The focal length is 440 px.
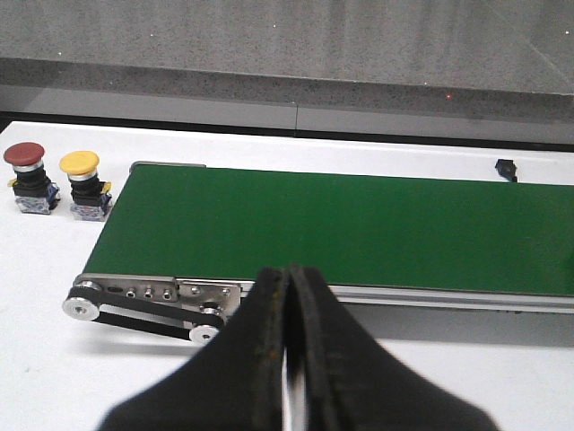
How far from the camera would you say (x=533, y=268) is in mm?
382

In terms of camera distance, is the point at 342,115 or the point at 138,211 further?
the point at 342,115

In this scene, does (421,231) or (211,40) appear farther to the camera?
(211,40)

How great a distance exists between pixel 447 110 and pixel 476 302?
33.2 centimetres

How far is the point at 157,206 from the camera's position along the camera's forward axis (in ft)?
1.386

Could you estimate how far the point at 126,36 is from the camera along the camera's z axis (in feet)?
2.198

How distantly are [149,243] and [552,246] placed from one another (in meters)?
0.362

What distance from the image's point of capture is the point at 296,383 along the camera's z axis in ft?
0.328

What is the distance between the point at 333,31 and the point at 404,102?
20.7cm

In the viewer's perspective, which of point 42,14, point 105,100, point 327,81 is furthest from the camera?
point 42,14

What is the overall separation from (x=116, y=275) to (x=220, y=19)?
53.8cm

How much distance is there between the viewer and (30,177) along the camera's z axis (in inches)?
18.63

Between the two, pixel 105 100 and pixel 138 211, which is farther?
pixel 105 100

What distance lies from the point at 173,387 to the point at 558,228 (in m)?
0.453

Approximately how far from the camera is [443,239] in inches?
15.99

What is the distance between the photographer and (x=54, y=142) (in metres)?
0.614

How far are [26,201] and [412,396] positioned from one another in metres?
0.526

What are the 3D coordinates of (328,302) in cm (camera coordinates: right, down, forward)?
(0.9, 2.4, 9.8)

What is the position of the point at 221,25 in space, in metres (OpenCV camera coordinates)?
(-0.110, -0.280, 0.729)

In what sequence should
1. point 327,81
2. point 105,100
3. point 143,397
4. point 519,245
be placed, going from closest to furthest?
1. point 143,397
2. point 519,245
3. point 327,81
4. point 105,100

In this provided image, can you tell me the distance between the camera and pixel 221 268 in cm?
36.8

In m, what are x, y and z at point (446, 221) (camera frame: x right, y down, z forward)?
(0.152, 0.025, 0.425)

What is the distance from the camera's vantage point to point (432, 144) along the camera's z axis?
659 mm
